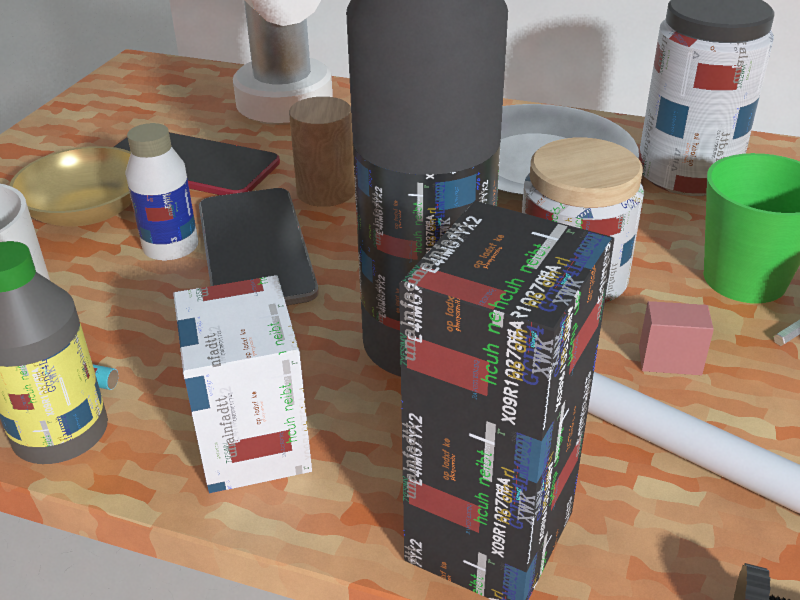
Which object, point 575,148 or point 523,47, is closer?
point 575,148

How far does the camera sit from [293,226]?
73.7 centimetres

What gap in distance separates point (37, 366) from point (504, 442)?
270mm

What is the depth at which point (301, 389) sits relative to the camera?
498 mm

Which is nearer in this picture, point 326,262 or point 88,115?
point 326,262

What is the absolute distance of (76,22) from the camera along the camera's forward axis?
9.397ft

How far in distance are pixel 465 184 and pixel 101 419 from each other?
0.872ft

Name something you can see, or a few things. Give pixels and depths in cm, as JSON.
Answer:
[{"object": "phone", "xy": [257, 242], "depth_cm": 71.9}, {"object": "block", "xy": [675, 338], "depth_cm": 58.5}]

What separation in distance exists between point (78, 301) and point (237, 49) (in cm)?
57.9

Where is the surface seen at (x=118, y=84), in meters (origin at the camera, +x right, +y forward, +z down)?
(-0.304, 0.981, -0.233)

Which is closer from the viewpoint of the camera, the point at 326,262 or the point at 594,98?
the point at 326,262

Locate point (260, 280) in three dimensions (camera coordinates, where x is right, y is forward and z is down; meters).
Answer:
(-0.081, 0.531, -0.011)

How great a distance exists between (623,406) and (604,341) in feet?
0.295

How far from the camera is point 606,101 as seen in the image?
1.037 meters

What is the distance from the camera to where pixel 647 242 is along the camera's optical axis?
726mm

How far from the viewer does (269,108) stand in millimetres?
886

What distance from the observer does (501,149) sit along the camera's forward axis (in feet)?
2.770

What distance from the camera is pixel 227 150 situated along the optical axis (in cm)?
84.1
